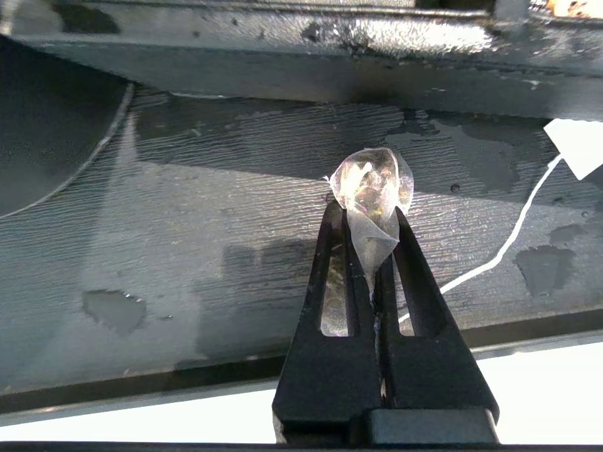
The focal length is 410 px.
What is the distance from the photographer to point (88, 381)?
5.71 inches

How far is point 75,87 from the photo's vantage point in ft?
0.39

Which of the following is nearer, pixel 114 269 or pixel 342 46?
pixel 342 46

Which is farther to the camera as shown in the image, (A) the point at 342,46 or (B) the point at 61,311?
(B) the point at 61,311

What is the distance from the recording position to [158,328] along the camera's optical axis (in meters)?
0.14

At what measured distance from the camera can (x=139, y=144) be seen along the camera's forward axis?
0.420ft

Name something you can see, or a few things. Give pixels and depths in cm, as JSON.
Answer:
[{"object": "black tray", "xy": [176, 251], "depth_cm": 13.5}, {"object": "tea bag", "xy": [373, 185], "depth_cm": 12.0}]

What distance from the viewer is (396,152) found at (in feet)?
0.40

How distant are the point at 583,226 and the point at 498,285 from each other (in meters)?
0.03

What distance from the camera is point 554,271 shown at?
128 millimetres

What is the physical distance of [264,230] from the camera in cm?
13.1

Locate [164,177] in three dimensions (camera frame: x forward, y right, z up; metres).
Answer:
(0.130, -0.042, 0.015)

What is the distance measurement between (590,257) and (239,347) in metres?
0.12

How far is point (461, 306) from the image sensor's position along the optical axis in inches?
5.25

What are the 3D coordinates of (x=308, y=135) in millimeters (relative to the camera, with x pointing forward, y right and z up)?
(124, 3, 27)

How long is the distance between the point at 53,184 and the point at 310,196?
0.259 feet

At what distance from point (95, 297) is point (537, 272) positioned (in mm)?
145
